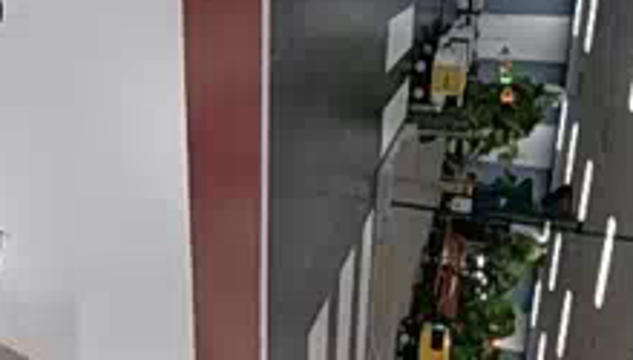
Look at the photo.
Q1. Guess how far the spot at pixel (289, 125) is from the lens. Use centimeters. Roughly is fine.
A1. 375 cm

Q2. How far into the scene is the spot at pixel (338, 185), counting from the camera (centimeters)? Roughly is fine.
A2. 512 cm

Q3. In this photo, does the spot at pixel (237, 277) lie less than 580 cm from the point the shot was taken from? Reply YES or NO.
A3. YES

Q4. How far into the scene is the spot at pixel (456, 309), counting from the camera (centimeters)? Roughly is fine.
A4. 1139 cm

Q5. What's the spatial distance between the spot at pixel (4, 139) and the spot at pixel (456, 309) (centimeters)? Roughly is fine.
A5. 1159 cm

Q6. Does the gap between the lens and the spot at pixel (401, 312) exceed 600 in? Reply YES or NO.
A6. NO

